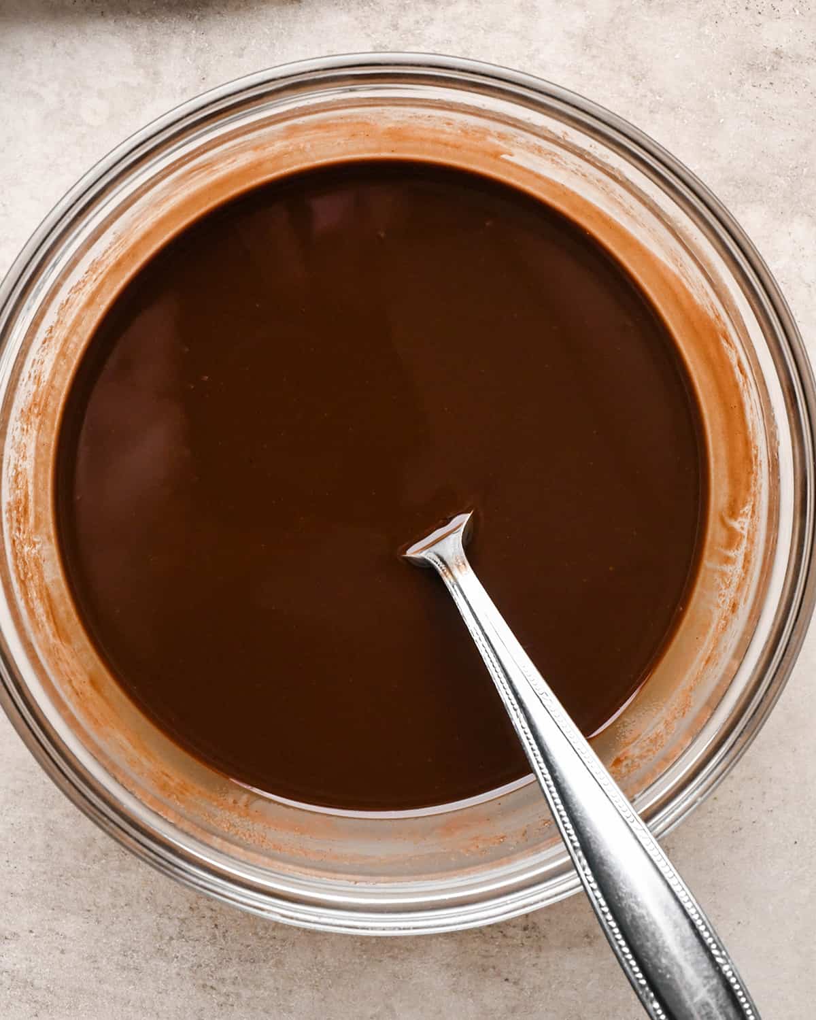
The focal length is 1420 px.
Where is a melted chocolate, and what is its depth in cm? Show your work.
Pixel: (358, 458)
Endpoints: (118, 672), (634, 290)
Span in pixels = sqrt((634 - 118)^2 + (672 - 290)^2) = 642 px
Actual span ≈ 14.2 cm
Depth = focal length * actual span / span in pixels = 1420 * 14.2 / 642 = 31.4 cm
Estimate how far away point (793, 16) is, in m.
0.33
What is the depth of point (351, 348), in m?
0.31
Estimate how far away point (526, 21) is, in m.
0.33
